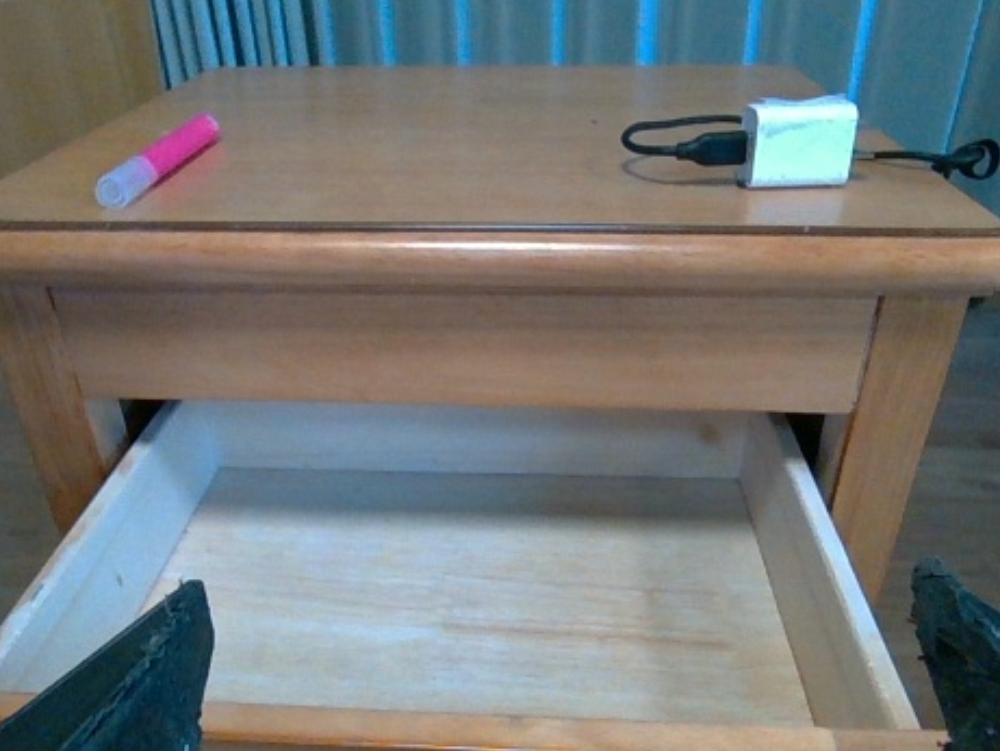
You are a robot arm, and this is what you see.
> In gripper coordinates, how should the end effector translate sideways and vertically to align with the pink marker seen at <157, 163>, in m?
0.169 to the left, 0.038 down
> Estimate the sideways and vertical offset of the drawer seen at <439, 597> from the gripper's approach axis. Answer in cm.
3.1 to the left, 24.4 down
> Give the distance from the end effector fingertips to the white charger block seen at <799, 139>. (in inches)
13.6
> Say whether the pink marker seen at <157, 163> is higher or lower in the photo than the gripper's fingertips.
higher
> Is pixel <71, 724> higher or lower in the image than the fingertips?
lower
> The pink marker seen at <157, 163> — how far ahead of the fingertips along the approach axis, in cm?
35.2
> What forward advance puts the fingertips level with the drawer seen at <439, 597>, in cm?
26.8
